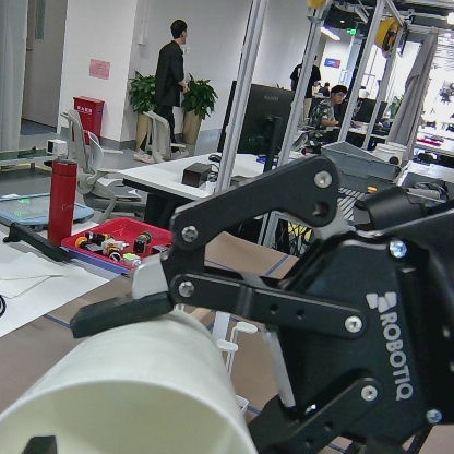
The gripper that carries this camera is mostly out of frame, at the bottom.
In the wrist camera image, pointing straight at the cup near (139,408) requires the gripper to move up.
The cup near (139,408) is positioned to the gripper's left.
